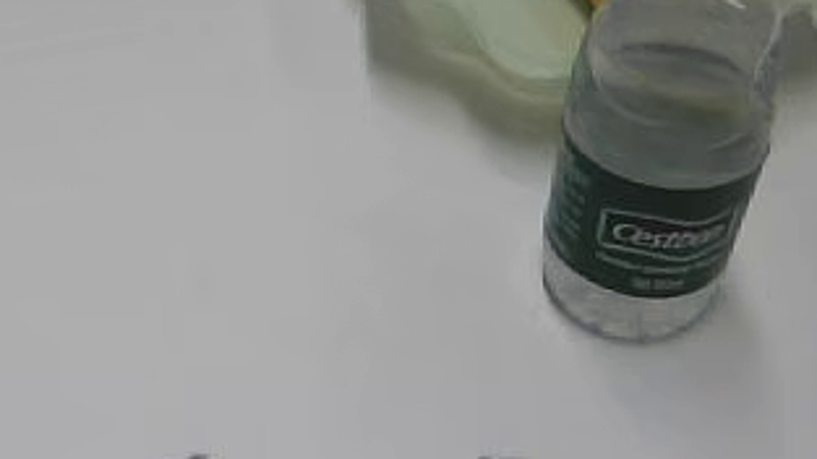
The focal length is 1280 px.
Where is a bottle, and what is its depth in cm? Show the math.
Location: (672, 74)
Edge pixels: (576, 71), (771, 104)
Size in the image = √((771 - 576)² + (104 - 71)²) = 198 px
True size ≈ 5.7 cm
Depth = focal length × true size / size in the image = 1280 × 5.7 / 198 = 36.8 cm
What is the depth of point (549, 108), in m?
0.520
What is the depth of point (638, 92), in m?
0.369
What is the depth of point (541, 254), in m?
0.467
